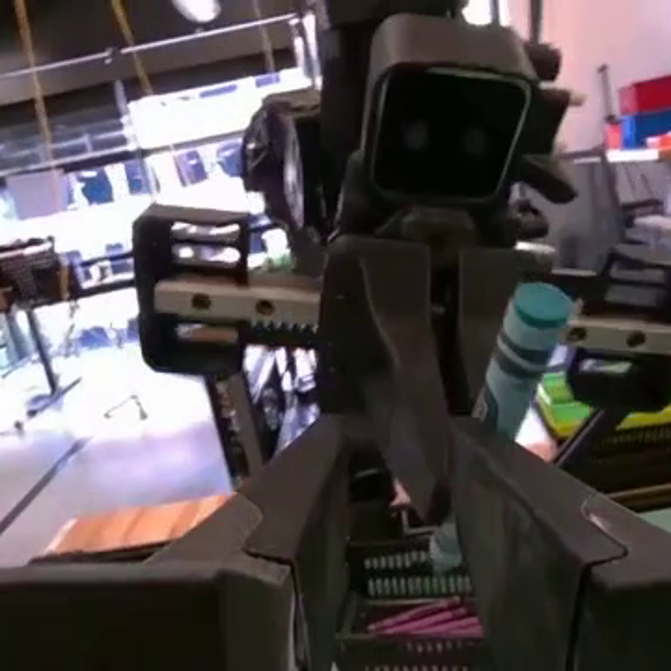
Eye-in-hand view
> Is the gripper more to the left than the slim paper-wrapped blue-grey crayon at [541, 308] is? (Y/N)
Y
